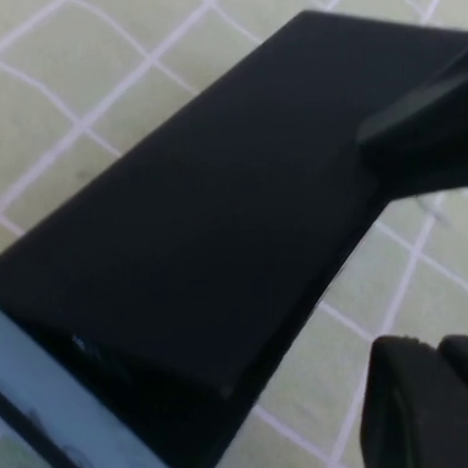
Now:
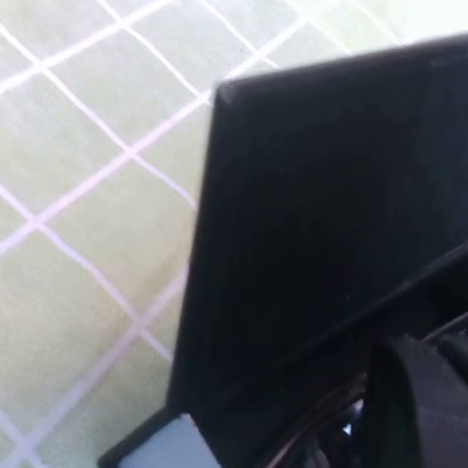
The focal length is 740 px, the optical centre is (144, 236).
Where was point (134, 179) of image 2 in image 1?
out of view
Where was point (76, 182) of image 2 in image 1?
out of view
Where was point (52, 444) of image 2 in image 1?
out of view
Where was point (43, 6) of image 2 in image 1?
out of view
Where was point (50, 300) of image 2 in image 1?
out of view
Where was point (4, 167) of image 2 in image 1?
out of view
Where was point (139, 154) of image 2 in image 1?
out of view
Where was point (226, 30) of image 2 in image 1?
out of view
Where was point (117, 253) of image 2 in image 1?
out of view
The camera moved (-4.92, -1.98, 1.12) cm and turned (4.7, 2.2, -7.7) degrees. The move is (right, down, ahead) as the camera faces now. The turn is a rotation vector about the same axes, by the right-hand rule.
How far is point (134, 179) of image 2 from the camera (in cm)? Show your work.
In image 1: out of view, so can't triangulate
Estimated depth ≈ 22.5 cm
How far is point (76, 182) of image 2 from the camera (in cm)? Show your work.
In image 1: out of view, so can't triangulate
Estimated depth ≈ 21.3 cm
